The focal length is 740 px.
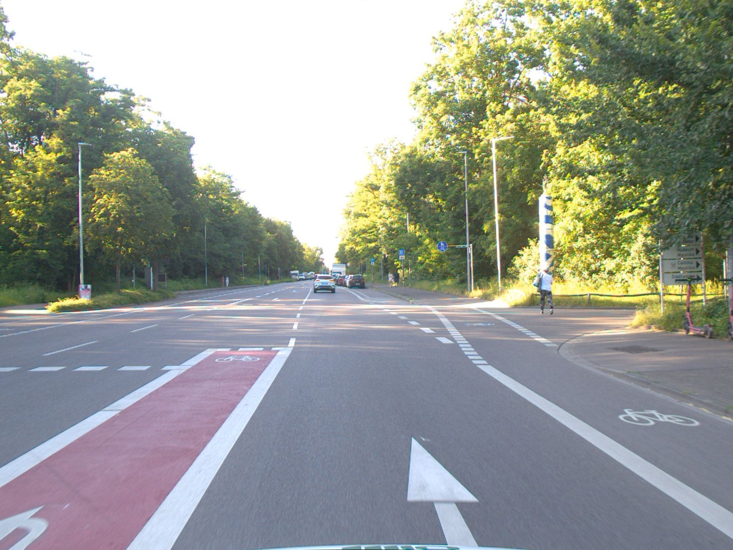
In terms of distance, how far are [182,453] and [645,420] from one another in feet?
15.6

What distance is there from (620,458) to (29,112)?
57.6 metres

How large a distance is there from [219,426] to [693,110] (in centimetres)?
1154

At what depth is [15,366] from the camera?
12337 mm

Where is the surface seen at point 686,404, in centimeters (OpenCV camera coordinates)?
(379, 146, 878)

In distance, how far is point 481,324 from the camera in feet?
69.1

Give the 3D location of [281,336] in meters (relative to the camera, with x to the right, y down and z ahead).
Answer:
(-2.03, 1.40, 17.59)

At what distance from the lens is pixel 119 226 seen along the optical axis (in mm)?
43180

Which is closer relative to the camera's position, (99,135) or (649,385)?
(649,385)

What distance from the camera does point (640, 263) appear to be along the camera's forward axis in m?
33.9

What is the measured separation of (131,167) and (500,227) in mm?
22667

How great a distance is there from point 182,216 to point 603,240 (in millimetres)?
29505

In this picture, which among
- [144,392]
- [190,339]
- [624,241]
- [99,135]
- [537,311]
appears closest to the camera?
[144,392]

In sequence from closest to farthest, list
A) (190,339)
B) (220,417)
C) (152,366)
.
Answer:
(220,417), (152,366), (190,339)

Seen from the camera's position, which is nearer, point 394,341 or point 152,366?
point 152,366

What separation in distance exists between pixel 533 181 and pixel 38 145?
1537 inches

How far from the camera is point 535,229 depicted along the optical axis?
43.6 meters

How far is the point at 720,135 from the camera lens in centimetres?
1351

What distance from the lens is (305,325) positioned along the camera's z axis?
21659 millimetres

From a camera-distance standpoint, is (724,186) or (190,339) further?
(190,339)

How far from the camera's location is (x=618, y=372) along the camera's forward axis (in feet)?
37.9

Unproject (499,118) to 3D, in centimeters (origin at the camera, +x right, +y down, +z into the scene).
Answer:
(813, -916, 4534)

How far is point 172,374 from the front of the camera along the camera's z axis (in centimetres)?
1121
